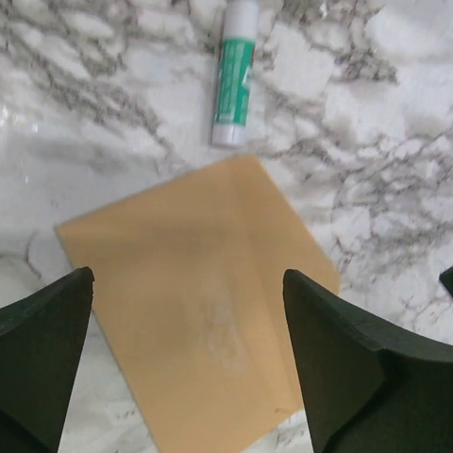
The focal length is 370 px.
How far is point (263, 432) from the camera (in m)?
0.299
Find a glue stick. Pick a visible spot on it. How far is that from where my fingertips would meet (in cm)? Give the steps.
Where the fingertips would meet: pixel (187, 278), depth ≈ 14.9 cm
Glue stick: pixel (242, 16), depth ≈ 21.1 cm
Forward = object depth − fingertip depth = 21.1 − 14.9 = 6.2 cm
Right of the fingertips ≈ 2.9 cm
Down from the fingertips ≈ -14.2 cm
Total distance = √(forward² + right² + down²) = √(6.2² + 2.9² + (-14.2)²) = 15.8 cm
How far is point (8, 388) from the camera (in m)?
0.084
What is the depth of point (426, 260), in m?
0.356
